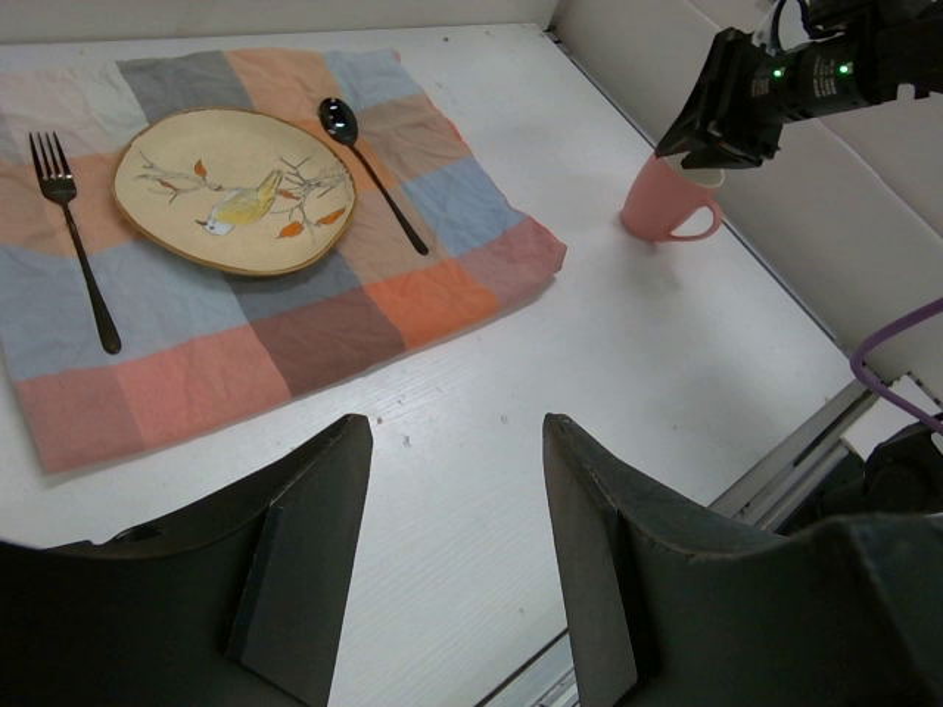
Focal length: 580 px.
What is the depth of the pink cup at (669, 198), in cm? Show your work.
Physical span ≈ 9.5 cm
Edge pixels: (626, 198), (712, 198)
Span in the image = 712 − 626 = 86 px
Distance = focal length × physical span ÷ span in the image = 580 × 9.5 ÷ 86 = 64.1 cm
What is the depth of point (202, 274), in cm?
46.5
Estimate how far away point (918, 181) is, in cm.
64.6
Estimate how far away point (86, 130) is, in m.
0.48
